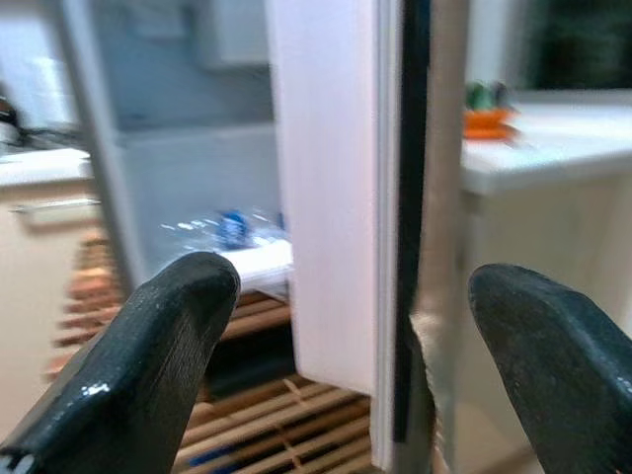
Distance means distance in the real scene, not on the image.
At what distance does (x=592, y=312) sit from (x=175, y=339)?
2.84 inches

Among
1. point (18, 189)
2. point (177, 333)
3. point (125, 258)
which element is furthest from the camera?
point (18, 189)

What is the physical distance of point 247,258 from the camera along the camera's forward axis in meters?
0.58

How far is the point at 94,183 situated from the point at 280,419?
425 mm

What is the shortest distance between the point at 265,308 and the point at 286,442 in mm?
264

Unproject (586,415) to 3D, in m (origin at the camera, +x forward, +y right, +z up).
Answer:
(0.064, 0.043, -0.029)

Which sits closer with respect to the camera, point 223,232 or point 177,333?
point 177,333

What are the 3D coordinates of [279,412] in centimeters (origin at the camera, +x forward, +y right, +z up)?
(62.0, -6.1, -27.1)

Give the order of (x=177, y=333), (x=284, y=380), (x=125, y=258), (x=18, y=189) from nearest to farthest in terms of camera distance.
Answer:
(x=177, y=333) < (x=125, y=258) < (x=284, y=380) < (x=18, y=189)

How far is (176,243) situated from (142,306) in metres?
0.54

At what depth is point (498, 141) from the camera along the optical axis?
894 millimetres

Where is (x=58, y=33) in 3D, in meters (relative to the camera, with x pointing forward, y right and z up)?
(0.368, -0.241, 0.189)

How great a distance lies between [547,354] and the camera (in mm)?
72

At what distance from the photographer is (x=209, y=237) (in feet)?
1.91

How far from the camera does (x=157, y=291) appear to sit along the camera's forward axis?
73mm

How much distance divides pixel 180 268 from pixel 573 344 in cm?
7.4

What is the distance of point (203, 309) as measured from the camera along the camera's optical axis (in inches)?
3.20

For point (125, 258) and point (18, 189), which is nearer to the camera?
point (125, 258)

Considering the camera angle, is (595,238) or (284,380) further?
(595,238)

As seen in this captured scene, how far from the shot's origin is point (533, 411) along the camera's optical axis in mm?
77

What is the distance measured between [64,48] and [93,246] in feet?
1.79

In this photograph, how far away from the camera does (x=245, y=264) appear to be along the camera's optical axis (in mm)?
565

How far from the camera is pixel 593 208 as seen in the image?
0.84m
